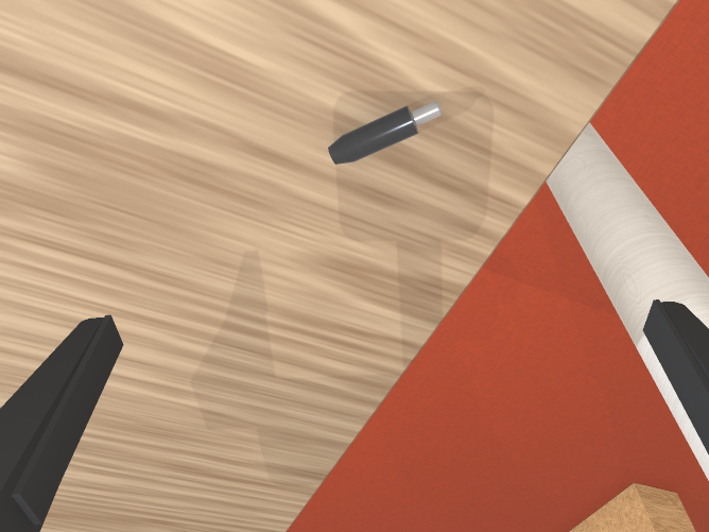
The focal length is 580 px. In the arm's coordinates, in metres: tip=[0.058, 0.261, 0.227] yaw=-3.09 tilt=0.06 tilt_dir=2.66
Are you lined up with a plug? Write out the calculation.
Plug: pixel (381, 133)
Spot straight below the gripper: (358, 75)
Offset right in the picture ≈ 0.007 m
Offset up in the picture ≈ -0.017 m
Picture right, in the arm's axes = (cos(yaw), sin(yaw)) = (cos(-3.09), sin(-3.09)) = (-0.999, -0.052)
Picture up, in the arm's axes = (-sin(yaw), cos(yaw)) = (0.052, -0.999)
Move = offset right · picture right + offset up · picture up = 0.007 · (-0.999, -0.052) + (-0.017) · (0.052, -0.999) = (-0.008, 0.017) m
Target = tip + move = (0.058, 0.261) + (-0.008, 0.017) = (0.050, 0.278) m
Distance to move = √((-0.008)² + 0.017²) = 0.019 m
Lined up (within 0.02 m)? 0.019 < 0.02, so yes
